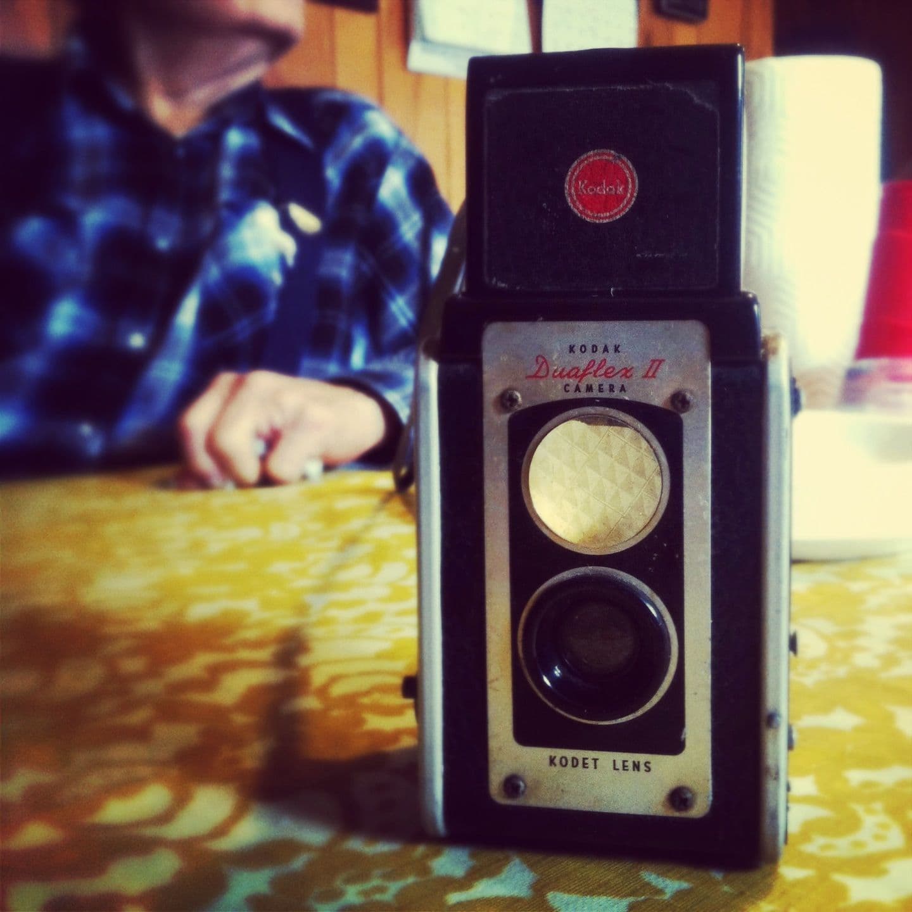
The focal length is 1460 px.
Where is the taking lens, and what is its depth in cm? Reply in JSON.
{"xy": [597, 646], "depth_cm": 31.8}
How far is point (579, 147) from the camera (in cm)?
30.9
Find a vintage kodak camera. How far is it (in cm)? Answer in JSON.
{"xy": [603, 474], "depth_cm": 31.3}
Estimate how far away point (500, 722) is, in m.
0.32
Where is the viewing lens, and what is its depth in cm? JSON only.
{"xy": [596, 482], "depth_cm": 31.2}
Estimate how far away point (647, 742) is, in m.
0.31
